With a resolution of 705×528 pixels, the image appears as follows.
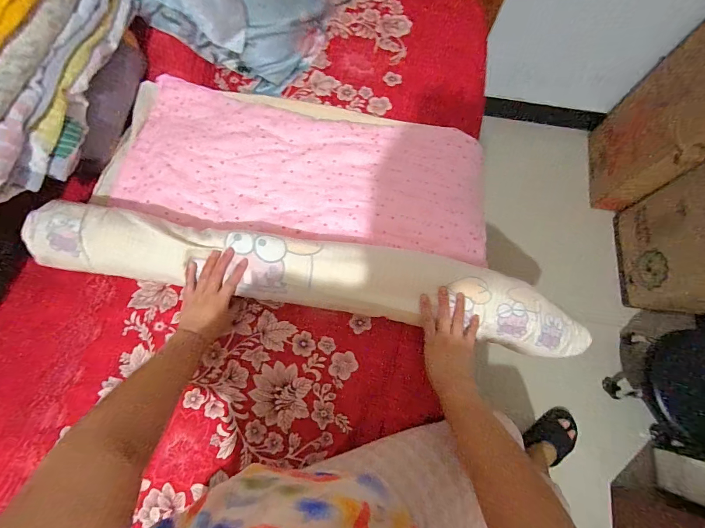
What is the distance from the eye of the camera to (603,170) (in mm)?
1221

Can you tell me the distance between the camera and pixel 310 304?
24.22 inches

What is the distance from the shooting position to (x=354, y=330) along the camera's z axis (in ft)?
2.13

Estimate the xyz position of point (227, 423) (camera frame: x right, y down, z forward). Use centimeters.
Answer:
(-21.7, 27.8, 59.8)

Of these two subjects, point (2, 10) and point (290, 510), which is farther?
point (2, 10)

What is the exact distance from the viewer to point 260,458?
1.933ft

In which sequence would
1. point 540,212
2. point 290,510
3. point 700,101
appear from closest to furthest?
point 290,510 → point 700,101 → point 540,212

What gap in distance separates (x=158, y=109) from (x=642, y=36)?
153.1cm

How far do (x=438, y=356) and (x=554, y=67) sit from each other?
1.39 meters

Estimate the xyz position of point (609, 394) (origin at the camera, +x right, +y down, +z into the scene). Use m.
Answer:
(0.770, 0.390, 1.033)

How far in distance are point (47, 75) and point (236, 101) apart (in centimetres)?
31.9

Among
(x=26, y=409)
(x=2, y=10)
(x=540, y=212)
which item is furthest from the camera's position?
(x=540, y=212)

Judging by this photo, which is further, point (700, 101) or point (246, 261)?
point (700, 101)

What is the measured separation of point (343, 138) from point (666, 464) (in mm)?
1176

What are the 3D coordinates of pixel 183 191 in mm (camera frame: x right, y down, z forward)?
(-346, -148, 703)

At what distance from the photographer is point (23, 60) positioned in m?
0.53

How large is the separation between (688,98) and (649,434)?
0.94 metres

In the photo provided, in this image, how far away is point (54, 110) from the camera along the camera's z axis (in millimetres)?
572

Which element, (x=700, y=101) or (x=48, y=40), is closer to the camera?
(x=48, y=40)

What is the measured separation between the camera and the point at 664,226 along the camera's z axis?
1.01 meters

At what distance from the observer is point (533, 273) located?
1101mm

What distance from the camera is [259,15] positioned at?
721mm

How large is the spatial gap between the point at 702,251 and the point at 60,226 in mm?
1435
